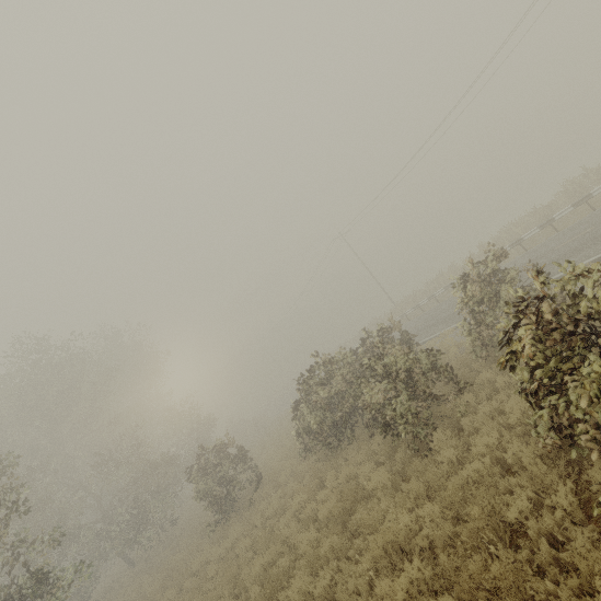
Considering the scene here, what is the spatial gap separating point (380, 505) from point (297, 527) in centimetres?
384

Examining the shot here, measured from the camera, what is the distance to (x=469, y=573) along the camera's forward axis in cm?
482

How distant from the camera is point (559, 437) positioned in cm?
549

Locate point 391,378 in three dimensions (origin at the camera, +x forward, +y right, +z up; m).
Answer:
(10.21, 2.63, -2.22)

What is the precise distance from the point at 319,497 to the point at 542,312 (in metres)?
9.29

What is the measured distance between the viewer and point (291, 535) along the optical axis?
10841mm

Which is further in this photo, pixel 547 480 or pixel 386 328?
pixel 386 328

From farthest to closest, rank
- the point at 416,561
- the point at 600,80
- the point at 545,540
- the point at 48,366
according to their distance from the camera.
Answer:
the point at 600,80 > the point at 48,366 > the point at 416,561 > the point at 545,540

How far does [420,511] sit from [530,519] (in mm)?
1972

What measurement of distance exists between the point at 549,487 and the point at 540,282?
321cm

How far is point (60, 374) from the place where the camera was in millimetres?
25254

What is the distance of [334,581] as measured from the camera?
756cm

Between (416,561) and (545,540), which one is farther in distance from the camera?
(416,561)

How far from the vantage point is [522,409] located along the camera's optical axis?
714 cm

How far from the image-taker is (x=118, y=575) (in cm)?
2594

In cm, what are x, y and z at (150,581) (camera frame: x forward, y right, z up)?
(1781, -728, -1366)

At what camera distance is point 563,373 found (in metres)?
4.44

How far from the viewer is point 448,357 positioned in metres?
13.5

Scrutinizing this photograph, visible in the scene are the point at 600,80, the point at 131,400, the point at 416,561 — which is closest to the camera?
the point at 416,561

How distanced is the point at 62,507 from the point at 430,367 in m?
24.4

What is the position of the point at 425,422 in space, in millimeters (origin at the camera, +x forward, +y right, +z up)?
(9282, 3266, -3151)

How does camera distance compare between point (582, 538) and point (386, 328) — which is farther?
point (386, 328)
